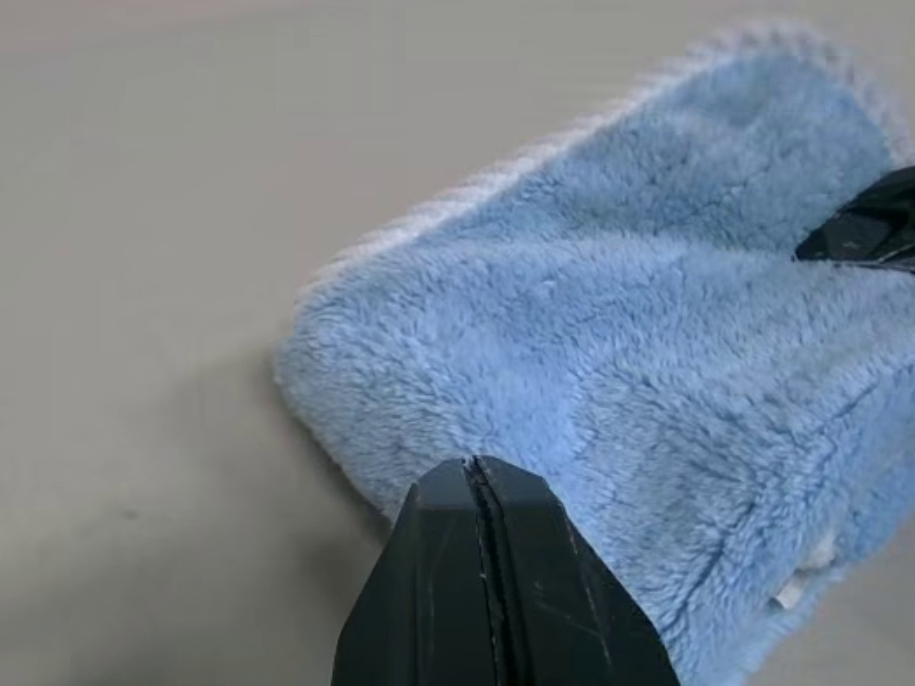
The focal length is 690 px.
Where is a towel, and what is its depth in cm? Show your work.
Pixel: (599, 319)
Edge pixels: (498, 165), (872, 551)
Size in the image = √((872 - 498)² + (551 - 165)²) = 537 px
Physical size ≈ 11.0 cm
Depth = focal length · physical size / size in the image = 690 · 11.0 / 537 = 14.1 cm
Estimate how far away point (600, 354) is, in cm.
13.8
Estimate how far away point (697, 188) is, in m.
0.16
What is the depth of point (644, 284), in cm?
14.9
